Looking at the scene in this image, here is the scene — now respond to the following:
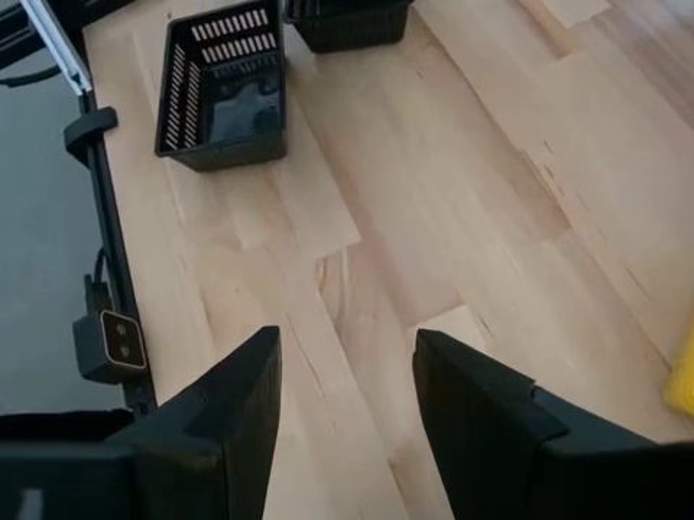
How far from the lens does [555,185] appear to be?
363mm

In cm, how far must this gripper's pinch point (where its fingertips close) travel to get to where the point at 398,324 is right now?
23.7

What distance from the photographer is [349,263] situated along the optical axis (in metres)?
0.367

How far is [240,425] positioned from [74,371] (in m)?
1.463

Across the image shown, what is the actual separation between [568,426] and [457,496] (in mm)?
31

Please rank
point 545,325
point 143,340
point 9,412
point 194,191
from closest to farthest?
point 545,325 → point 143,340 → point 194,191 → point 9,412

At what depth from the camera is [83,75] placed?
494mm

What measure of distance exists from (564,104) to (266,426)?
390mm

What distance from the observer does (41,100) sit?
5.801 ft

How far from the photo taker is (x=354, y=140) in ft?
1.349

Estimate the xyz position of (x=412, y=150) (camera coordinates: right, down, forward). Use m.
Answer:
(0.054, -0.091, 0.397)

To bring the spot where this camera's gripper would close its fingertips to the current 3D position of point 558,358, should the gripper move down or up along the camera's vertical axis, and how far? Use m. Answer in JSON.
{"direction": "down", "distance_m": 0.045}

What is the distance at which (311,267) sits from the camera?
371mm

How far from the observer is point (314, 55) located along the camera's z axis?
18.06 inches

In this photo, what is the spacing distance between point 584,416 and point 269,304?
0.312 metres

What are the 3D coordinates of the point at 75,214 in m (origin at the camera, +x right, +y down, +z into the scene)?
(-0.917, -0.154, 1.504)

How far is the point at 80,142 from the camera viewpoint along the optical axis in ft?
1.532

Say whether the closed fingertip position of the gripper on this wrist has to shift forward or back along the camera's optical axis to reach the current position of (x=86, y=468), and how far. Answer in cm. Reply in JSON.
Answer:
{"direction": "back", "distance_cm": 7.7}

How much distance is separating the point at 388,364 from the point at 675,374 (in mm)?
171

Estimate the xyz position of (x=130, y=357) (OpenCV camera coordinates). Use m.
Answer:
(-0.163, 0.073, 0.338)

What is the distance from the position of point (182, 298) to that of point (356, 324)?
14.8cm

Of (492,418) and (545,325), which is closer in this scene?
(492,418)

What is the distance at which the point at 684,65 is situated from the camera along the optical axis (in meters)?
0.384

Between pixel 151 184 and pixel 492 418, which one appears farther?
pixel 151 184

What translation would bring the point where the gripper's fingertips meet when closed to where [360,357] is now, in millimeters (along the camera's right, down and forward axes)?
(8, 51, 227)

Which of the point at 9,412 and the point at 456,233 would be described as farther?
the point at 9,412

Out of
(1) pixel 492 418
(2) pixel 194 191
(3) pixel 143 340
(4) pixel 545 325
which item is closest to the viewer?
(1) pixel 492 418
